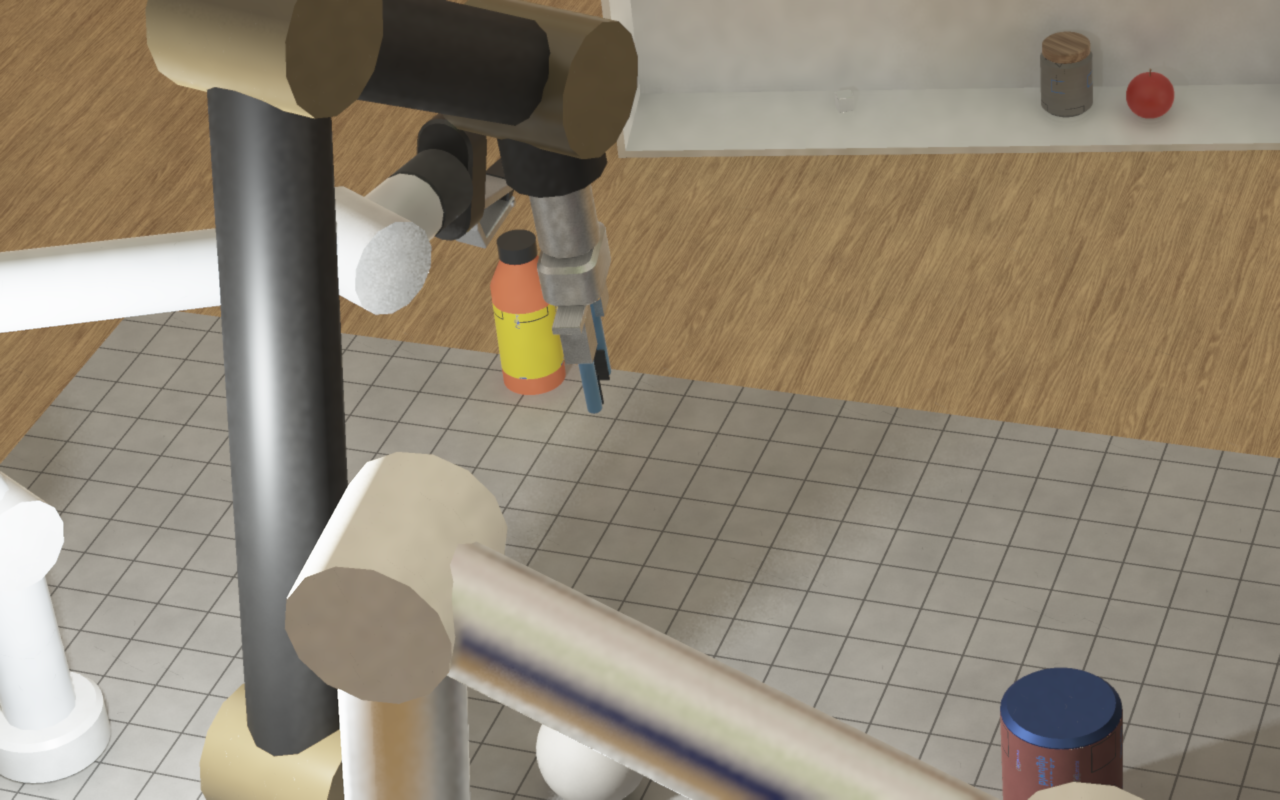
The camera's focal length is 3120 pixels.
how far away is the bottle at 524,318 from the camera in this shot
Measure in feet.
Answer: 7.8 ft.
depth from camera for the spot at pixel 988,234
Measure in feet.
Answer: 12.7 ft.
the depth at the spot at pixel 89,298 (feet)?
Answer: 6.3 ft.
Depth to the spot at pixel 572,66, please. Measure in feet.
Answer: 6.2 ft.
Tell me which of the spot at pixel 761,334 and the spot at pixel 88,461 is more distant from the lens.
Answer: The spot at pixel 761,334.
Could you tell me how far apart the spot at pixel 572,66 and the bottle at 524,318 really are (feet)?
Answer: 1.6 ft.
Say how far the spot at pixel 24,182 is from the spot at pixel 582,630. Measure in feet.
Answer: 9.1 ft.
